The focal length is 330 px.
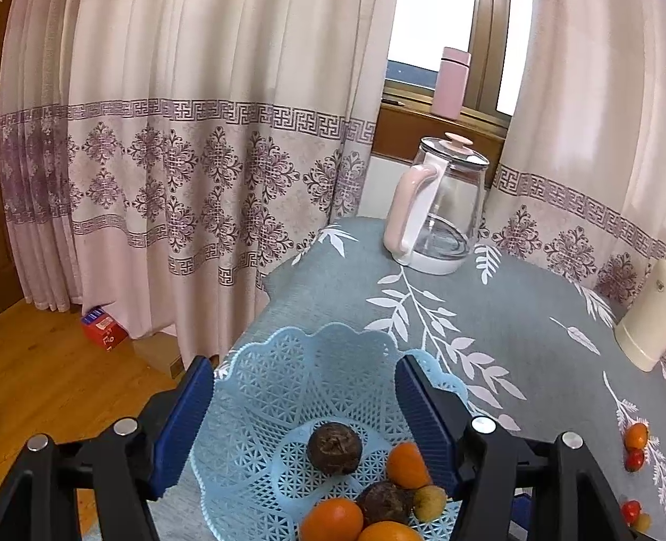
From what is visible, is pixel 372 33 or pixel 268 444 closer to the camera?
pixel 268 444

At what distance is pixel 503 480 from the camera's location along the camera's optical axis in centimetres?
5.5

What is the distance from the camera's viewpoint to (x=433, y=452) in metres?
0.078

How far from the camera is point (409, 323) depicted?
379 mm

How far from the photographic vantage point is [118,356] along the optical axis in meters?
1.015

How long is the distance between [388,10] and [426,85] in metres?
0.245

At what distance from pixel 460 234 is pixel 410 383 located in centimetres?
45.9

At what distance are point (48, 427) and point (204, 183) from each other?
0.968 meters

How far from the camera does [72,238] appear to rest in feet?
3.211

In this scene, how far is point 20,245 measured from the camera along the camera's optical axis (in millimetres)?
869

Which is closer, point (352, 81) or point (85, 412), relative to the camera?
point (352, 81)

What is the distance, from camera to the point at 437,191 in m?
0.435

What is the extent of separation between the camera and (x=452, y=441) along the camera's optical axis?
7.3cm

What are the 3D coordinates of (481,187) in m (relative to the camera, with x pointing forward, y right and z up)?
(0.457, 0.231, 0.127)

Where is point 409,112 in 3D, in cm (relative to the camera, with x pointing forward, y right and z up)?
(61.3, 16.4, 32.6)

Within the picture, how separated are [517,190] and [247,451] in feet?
2.045

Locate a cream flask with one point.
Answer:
(656, 302)
